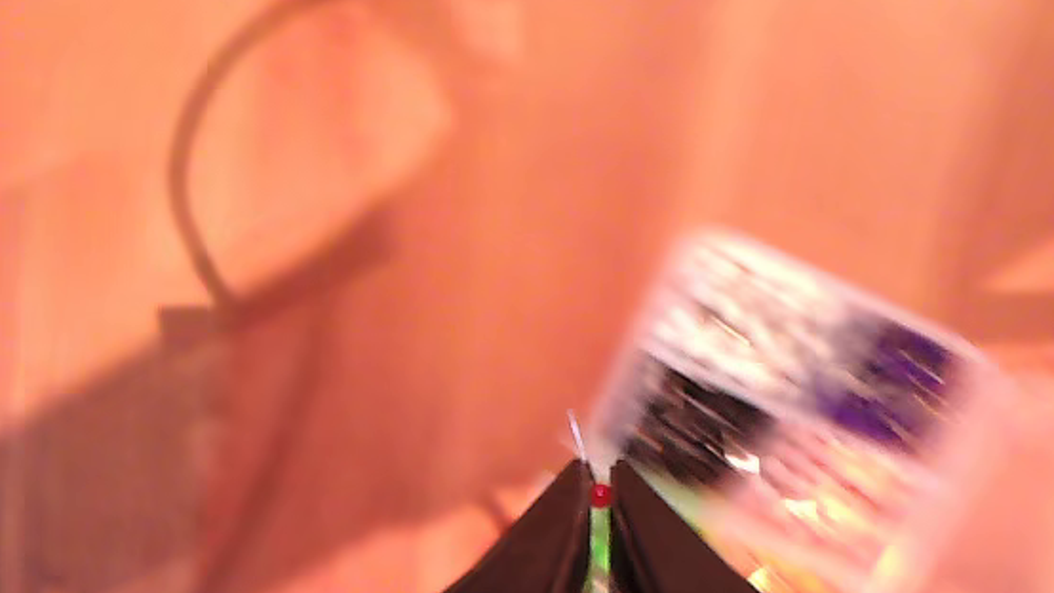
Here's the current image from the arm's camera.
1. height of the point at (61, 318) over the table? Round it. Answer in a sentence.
Its height is 0 cm.
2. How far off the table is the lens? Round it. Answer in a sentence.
It's 17 cm up.
